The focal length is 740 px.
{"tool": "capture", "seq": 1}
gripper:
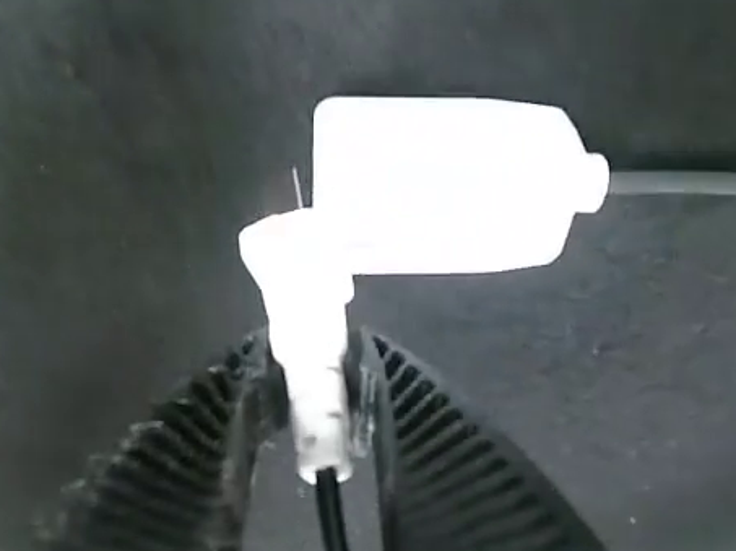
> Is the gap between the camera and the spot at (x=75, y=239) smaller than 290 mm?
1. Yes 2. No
1. Yes
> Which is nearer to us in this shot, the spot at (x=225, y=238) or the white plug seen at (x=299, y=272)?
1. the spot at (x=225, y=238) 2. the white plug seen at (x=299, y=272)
2. the white plug seen at (x=299, y=272)
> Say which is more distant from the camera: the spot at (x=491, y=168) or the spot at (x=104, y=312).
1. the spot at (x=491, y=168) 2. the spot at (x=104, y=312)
2. the spot at (x=104, y=312)
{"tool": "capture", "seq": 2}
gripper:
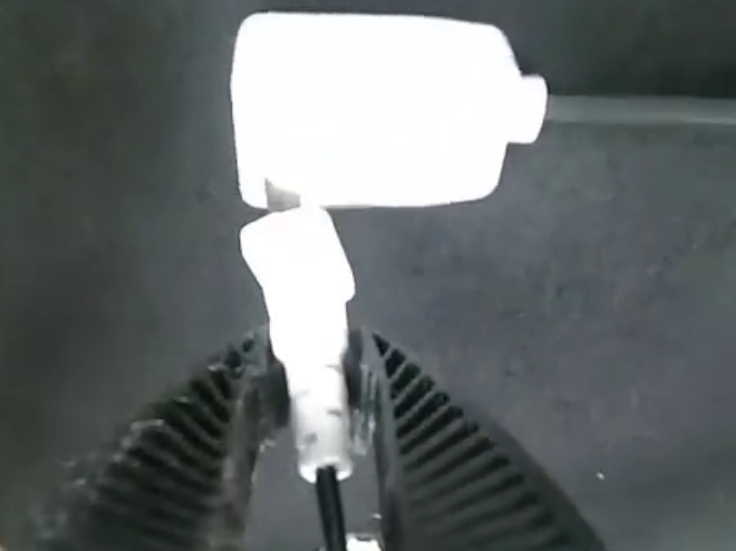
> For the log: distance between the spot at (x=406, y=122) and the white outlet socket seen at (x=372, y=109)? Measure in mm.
7 mm
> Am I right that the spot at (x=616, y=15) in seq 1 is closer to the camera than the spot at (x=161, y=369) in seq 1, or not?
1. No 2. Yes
2. Yes
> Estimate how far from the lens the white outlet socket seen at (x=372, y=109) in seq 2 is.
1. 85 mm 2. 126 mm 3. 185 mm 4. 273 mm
2. 126 mm
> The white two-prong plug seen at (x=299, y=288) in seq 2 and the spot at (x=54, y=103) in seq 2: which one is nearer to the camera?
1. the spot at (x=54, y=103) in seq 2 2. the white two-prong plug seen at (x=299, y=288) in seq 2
2. the white two-prong plug seen at (x=299, y=288) in seq 2
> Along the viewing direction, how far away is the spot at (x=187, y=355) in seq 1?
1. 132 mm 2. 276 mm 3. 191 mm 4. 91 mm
3. 191 mm
